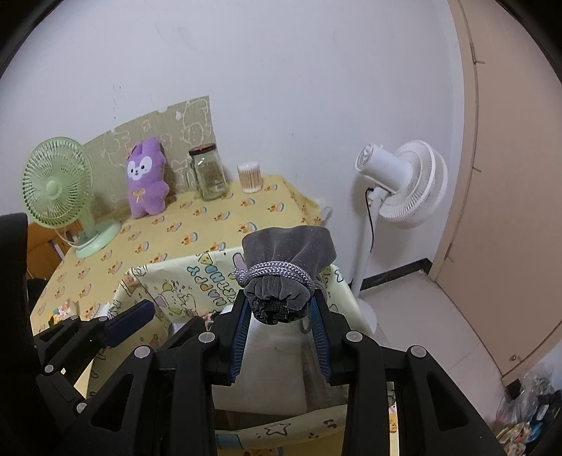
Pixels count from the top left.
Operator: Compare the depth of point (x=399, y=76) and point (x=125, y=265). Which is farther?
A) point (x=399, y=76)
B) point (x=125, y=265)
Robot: A
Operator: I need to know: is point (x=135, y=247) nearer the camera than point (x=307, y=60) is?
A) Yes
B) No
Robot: A
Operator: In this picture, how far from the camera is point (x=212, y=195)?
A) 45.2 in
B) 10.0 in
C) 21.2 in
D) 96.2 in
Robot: C
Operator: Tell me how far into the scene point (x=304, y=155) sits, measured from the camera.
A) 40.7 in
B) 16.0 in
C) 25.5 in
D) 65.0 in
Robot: C
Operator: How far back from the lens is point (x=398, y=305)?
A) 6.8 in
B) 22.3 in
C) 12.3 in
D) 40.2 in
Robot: D
